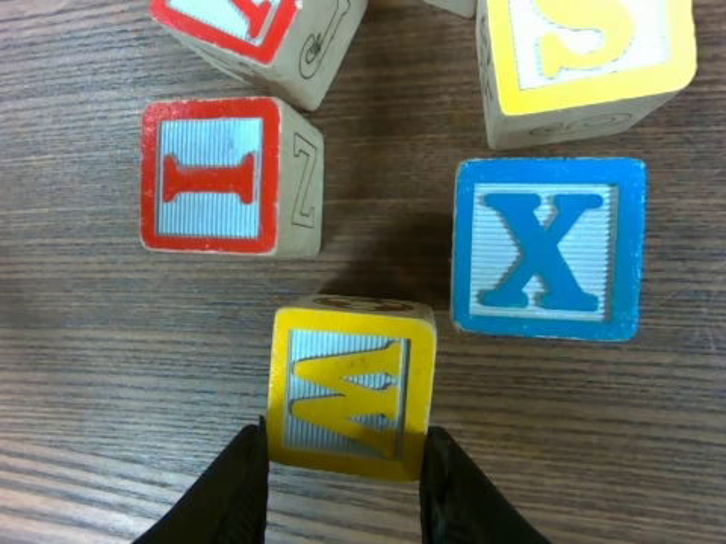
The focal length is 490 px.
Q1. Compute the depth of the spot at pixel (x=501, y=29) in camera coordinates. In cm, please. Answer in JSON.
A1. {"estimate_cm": 8.1}

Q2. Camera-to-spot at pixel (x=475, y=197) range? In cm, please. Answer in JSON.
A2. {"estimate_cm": 8.4}

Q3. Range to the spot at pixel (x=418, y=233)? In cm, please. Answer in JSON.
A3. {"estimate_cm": 11.6}

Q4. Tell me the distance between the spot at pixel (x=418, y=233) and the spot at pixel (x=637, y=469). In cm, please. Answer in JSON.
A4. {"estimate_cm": 7.1}

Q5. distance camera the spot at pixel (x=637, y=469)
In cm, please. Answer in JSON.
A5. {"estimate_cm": 10.9}

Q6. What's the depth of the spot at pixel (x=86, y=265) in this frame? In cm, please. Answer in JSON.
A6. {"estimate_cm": 13.4}

